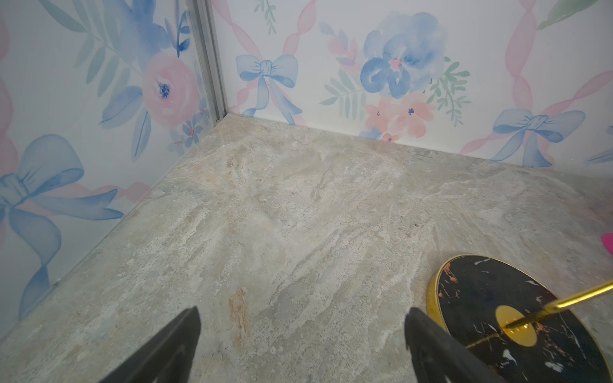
Pixel (x=329, y=178) is at a depth of 38.7 centimeters.
The estimated distance from pixel (x=274, y=32) to pixel (x=197, y=191) is 33.5 centimeters.
In this image, pixel (x=531, y=158) is behind pixel (x=197, y=191) by roughly 13.5 centimeters.
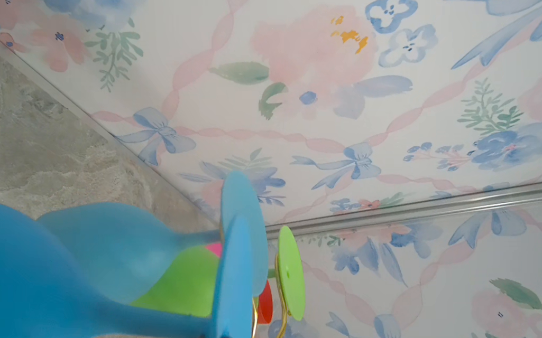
Pixel (x=419, y=75) is at a depth of 58.3 centimeters.
The estimated distance from pixel (x=170, y=41) to pixel (x=242, y=16) is 10.3 centimeters.
In this image, pixel (x=328, y=134) is behind pixel (x=112, y=82) by roughly 18.4 centimeters.
